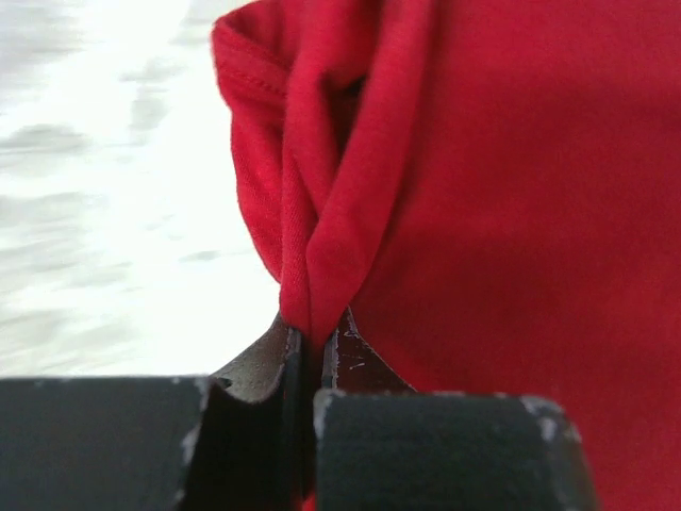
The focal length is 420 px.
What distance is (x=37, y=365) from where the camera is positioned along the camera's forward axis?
195 millimetres

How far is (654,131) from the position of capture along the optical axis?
0.434 ft

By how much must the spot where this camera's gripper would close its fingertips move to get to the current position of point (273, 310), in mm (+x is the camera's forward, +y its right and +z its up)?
(22, -21, -4)

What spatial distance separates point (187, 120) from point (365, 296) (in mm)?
98

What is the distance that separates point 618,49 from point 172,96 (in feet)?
0.506

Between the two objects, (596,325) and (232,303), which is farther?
(232,303)

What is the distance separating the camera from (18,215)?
182mm

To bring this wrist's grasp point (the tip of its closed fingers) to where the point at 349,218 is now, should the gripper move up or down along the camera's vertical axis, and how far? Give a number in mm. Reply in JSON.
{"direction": "up", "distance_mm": 29}

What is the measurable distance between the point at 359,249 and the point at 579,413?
0.345 feet

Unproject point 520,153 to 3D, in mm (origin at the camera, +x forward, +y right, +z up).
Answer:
(132, 58, 33)

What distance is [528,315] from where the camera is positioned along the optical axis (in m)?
0.143

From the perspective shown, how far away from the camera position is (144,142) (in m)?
0.166

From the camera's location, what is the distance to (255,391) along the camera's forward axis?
0.233 feet

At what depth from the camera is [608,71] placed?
0.127 meters

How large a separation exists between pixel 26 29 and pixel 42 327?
0.416 ft

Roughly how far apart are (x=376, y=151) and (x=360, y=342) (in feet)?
0.175

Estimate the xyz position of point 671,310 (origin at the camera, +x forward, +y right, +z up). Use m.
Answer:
(0.144, 0.116, -0.018)

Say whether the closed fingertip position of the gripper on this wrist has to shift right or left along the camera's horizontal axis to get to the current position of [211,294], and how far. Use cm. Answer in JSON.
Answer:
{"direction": "left", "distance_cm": 4.8}

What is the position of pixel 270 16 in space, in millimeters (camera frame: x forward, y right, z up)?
(130, -21, 76)

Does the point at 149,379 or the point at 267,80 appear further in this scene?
the point at 267,80

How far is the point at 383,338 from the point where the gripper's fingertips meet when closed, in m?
0.024

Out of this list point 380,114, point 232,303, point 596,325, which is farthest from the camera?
point 232,303

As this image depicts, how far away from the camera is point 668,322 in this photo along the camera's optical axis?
0.144 m

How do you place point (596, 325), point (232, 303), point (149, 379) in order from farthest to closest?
point (232, 303) > point (596, 325) > point (149, 379)

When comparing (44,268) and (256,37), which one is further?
(44,268)

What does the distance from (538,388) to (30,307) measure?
0.219 meters

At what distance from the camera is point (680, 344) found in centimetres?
14.6
